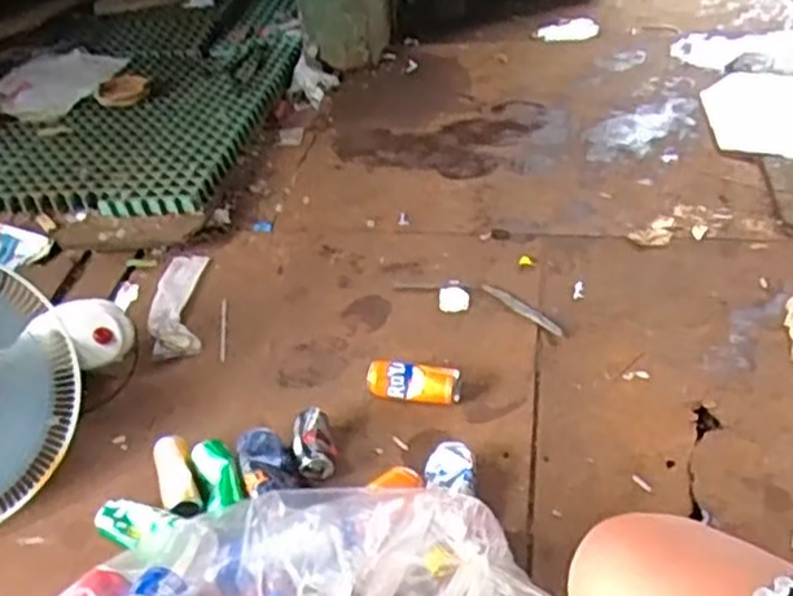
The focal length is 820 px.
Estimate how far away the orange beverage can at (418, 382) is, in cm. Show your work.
Edge pixels: (366, 377), (459, 388)
Physical span ≈ 15.5 cm
Span in pixels = √((459 - 366)² + (388 - 377)²) = 94 px
Distance from the camera = focal length · physical span / span in pixels = 820 · 15.5 / 94 = 135.2 cm
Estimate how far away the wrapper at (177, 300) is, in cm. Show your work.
Edge pixels: (182, 255), (172, 358)
Physical span ≈ 19.8 cm
Span in pixels = √((182 - 172)² + (358 - 255)²) = 103 px
Distance from the camera = focal length · physical span / span in pixels = 820 · 19.8 / 103 = 157.6 cm
